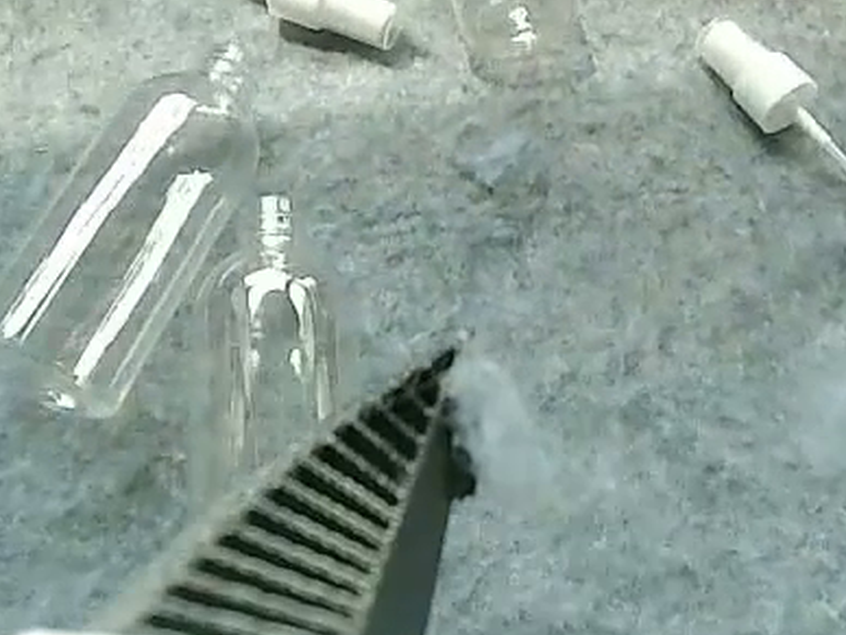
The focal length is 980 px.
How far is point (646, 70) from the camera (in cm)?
33.7
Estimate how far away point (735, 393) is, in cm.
28.4
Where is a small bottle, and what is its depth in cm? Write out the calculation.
Location: (116, 252)
Endpoints: (69, 181), (203, 262)
Size in the image = √((203 − 69)² + (262 − 181)²) = 157 px
Actual size ≈ 4.3 cm
Depth = focal length × actual size / size in the image = 980 × 4.3 / 157 = 26.8 cm
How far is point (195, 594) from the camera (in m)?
0.09
